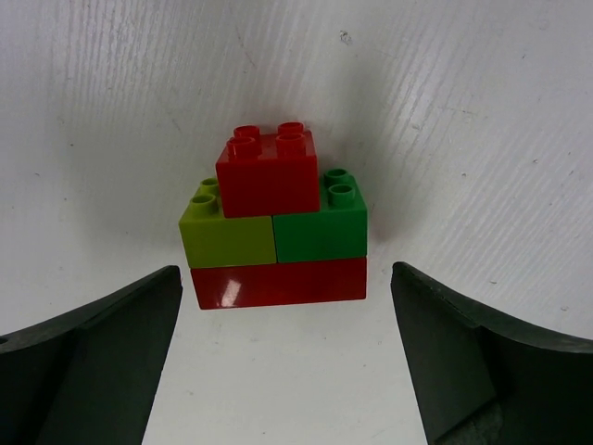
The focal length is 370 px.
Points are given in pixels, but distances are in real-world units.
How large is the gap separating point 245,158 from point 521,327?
0.284ft

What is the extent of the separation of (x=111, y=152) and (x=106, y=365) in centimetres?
8.7

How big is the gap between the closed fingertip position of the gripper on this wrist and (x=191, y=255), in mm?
40

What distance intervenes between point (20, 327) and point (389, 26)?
8.82 inches

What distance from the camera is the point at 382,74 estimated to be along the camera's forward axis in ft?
0.432

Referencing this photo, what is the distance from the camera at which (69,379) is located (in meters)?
0.077

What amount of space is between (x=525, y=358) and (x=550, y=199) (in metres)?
0.121

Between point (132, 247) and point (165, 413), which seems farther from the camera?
point (165, 413)

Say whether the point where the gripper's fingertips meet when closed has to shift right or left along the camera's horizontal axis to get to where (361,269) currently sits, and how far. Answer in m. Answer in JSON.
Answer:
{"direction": "right", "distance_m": 0.028}

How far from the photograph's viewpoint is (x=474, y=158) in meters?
0.147

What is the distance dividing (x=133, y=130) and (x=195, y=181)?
0.098ft

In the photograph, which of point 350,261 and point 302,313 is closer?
point 350,261

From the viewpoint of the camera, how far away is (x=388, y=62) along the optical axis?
13.0 cm

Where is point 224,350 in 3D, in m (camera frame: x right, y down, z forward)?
(-0.040, 0.068, 0.198)

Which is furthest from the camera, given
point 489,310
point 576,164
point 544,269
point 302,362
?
point 302,362

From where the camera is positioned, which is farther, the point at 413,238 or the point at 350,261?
the point at 413,238

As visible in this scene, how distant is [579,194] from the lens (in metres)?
0.154

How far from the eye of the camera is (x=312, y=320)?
187 millimetres

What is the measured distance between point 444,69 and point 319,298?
0.095m

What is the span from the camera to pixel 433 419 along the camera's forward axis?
105mm

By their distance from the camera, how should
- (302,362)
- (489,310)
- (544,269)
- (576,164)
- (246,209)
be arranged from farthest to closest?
1. (302,362)
2. (544,269)
3. (576,164)
4. (246,209)
5. (489,310)

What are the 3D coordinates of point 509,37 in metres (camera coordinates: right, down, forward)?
(0.073, -0.065, 0.126)

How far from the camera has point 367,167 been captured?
0.148m

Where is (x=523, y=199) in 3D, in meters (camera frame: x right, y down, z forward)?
(0.097, -0.011, 0.156)

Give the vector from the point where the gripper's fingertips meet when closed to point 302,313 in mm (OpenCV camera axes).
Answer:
(7, 26, 36)

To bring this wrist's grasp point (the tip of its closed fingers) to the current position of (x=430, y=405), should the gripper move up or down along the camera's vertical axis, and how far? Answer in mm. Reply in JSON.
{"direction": "down", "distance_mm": 34}

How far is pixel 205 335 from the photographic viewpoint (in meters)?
0.192
